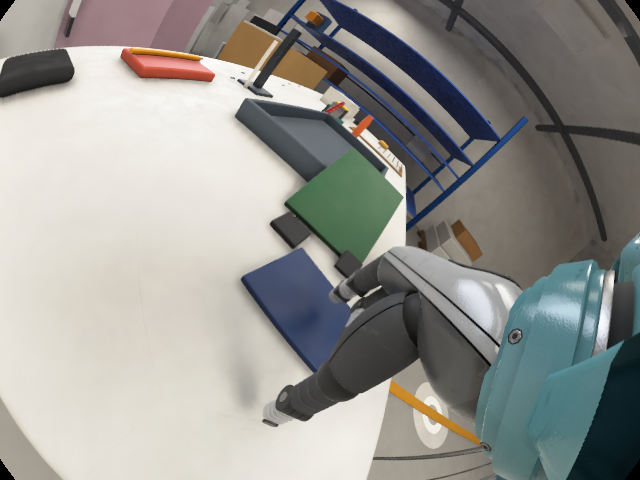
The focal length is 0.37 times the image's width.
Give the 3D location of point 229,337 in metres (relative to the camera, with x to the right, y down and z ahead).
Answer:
(-0.066, 0.071, 0.152)

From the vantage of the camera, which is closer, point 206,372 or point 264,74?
point 206,372

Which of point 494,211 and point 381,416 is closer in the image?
point 381,416

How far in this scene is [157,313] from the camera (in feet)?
0.414

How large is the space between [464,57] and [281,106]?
4.784 m

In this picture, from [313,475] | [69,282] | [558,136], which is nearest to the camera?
[69,282]

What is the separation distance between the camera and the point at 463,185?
3.922m

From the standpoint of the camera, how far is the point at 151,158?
196 mm

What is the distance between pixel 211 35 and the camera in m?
3.290

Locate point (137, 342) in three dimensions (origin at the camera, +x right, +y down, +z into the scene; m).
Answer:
(-0.114, 0.064, 0.105)

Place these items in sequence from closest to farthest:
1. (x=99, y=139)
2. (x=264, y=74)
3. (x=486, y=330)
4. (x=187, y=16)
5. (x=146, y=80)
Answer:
(x=486, y=330)
(x=99, y=139)
(x=146, y=80)
(x=264, y=74)
(x=187, y=16)

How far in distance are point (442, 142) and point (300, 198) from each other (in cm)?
362.5

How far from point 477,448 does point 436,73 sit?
3.110 m

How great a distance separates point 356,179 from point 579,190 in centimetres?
598.6

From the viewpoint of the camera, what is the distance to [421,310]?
71 mm

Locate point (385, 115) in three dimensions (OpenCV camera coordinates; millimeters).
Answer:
(1248, -2373, 3904)

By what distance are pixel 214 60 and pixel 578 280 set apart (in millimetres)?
914

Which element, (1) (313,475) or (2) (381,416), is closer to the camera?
(1) (313,475)

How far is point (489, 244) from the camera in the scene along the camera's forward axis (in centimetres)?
416.2

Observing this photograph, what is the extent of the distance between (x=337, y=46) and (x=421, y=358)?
348.7 cm

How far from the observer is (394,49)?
2321mm

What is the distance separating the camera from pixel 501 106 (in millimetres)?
2957

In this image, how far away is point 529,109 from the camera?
106.46 inches
